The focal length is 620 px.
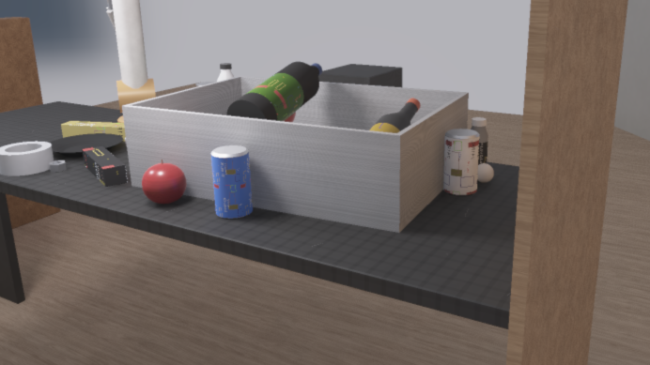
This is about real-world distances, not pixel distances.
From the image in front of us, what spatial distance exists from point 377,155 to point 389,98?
1.363 ft

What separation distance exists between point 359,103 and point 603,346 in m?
1.376

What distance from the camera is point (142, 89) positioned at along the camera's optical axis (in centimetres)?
173.5

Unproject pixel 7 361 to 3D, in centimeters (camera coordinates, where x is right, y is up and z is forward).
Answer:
(-109.1, -61.6, 223.1)

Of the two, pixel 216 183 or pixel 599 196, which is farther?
pixel 599 196

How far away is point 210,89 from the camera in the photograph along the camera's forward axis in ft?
4.902

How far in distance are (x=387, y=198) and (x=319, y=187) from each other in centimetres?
12.9

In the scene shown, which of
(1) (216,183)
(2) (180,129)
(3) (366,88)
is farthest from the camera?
(3) (366,88)

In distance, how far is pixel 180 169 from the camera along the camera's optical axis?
1.219 m

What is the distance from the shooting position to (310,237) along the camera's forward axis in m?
1.045

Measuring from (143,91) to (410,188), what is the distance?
0.960m

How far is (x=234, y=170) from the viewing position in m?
1.099

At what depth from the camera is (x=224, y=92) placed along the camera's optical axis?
1.540 meters

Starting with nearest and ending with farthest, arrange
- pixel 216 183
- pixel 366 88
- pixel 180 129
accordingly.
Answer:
1. pixel 216 183
2. pixel 180 129
3. pixel 366 88

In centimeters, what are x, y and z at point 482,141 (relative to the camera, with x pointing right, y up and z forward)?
(33.6, 8.8, 131.5)

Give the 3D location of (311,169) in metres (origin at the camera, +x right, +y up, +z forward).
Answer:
(-0.024, 0.023, 1.100)

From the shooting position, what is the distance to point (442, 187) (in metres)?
1.246

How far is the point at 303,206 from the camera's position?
113.2 cm

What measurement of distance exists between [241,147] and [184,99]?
354 mm

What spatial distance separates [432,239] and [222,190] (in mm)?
378

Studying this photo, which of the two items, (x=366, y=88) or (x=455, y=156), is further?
(x=366, y=88)

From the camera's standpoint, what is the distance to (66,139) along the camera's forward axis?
1633 millimetres

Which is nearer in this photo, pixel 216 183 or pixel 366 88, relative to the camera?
pixel 216 183
